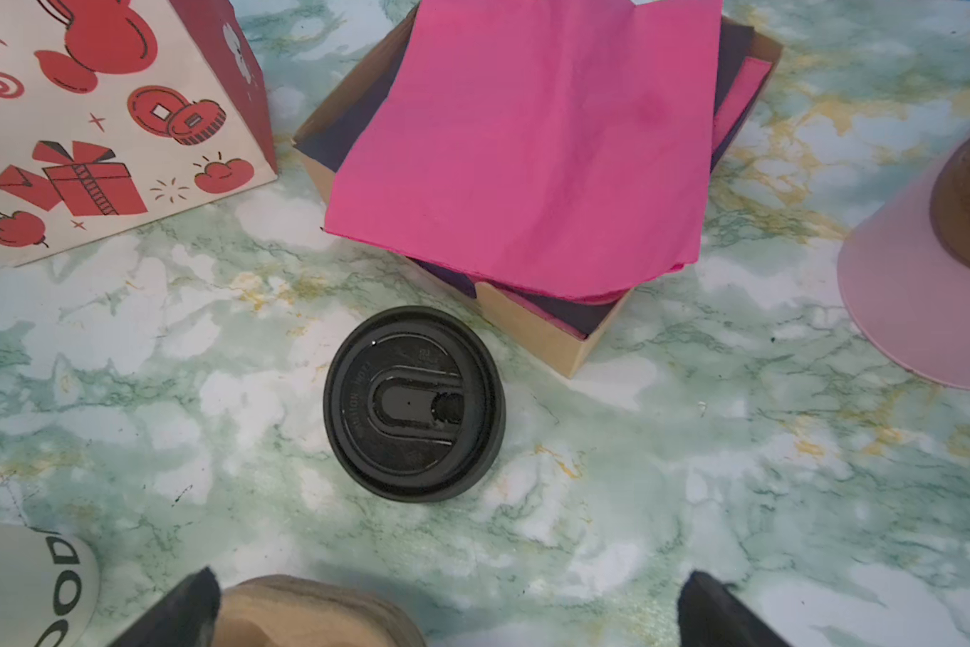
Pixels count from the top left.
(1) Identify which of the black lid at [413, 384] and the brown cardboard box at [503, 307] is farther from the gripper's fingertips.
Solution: the brown cardboard box
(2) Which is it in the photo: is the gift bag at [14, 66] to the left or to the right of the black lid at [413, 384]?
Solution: left
